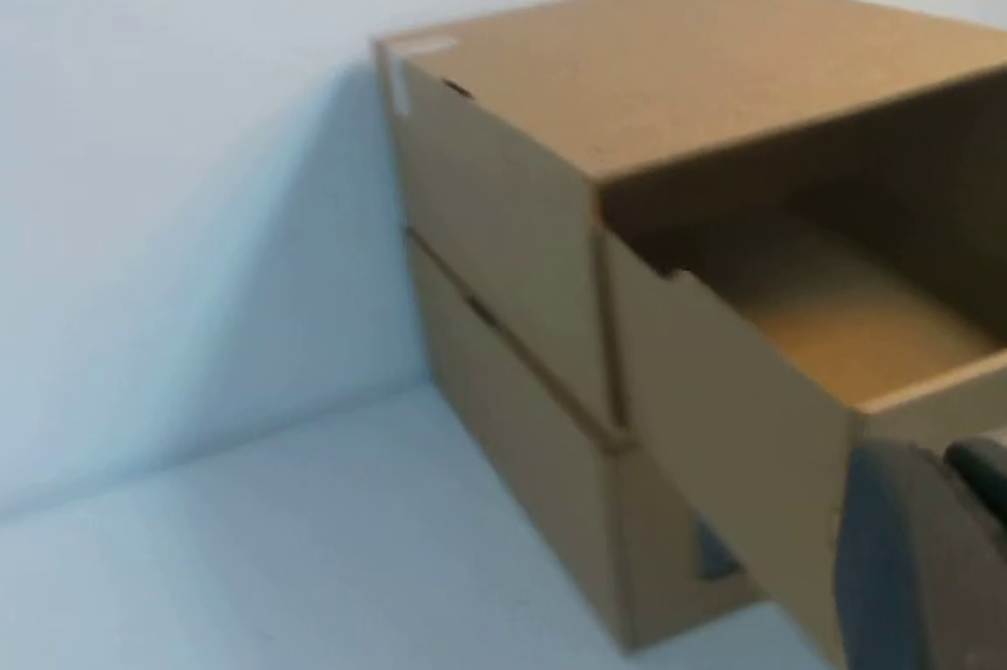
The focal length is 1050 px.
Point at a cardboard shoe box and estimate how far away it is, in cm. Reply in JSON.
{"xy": [766, 219], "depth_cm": 69.5}
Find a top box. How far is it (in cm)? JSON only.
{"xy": [655, 106], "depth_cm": 51.9}
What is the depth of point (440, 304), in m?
0.724
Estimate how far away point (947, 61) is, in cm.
53.1
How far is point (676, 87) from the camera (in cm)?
54.0
